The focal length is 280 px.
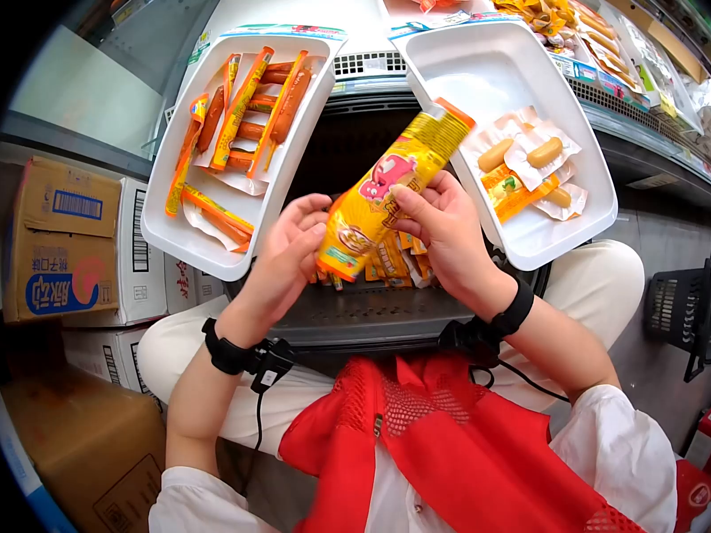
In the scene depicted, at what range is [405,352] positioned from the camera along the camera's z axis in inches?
16.20

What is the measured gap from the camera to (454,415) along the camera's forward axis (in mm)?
279

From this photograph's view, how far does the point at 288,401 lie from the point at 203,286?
0.393 meters

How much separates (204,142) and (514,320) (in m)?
0.456

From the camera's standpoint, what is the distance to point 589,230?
0.250 m

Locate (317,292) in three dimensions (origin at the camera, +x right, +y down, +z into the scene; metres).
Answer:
(-0.093, 0.064, 0.666)

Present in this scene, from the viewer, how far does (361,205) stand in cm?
23.7

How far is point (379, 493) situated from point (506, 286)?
0.222 m

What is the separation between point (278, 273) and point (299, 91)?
0.799 ft

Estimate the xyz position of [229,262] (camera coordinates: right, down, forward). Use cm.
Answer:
(-17.4, -0.8, 34.8)

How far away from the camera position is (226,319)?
244 mm

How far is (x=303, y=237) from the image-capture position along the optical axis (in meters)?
0.226

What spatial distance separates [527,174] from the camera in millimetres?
291

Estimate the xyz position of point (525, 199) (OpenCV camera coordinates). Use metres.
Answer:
(0.218, -0.093, 0.302)

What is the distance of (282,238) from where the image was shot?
0.818 ft

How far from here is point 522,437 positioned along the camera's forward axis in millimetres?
180

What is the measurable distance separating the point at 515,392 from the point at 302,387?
0.315m

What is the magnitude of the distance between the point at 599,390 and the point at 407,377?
0.825 ft
